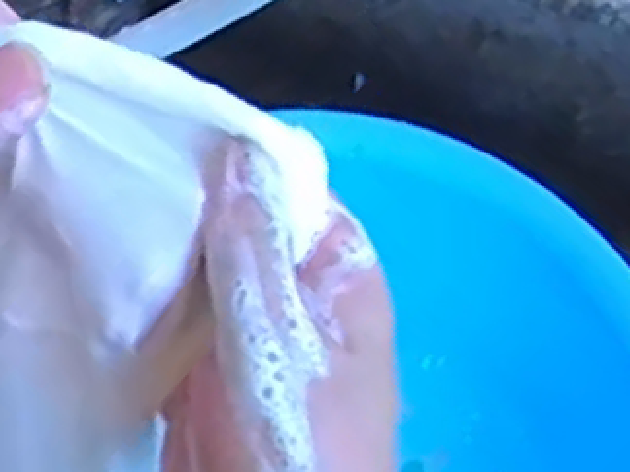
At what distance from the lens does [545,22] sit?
651mm

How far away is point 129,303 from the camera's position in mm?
300

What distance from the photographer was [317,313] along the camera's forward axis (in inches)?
11.61

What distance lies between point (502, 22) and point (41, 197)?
423 mm

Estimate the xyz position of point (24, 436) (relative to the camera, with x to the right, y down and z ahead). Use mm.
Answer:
(-91, 62, 380)

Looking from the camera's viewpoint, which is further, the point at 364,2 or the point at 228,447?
the point at 364,2

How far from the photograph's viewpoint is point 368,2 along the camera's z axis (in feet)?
2.265

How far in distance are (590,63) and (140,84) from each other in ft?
1.393

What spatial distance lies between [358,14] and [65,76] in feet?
1.411

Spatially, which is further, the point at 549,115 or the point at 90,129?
the point at 549,115

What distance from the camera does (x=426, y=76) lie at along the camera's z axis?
0.728m

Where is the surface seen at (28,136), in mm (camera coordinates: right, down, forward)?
(-70, -24, 293)

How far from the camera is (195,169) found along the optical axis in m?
0.294

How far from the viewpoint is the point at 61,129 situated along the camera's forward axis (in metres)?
0.290

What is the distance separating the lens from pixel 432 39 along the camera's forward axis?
69.8 centimetres

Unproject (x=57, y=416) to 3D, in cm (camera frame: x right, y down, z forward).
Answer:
(-7.7, 5.4, 36.3)

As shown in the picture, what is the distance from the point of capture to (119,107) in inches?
11.45

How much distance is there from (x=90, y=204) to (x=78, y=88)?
0.029 metres

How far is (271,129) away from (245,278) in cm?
4.0

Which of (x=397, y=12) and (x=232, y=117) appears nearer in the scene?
(x=232, y=117)

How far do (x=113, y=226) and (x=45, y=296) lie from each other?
3.9 centimetres
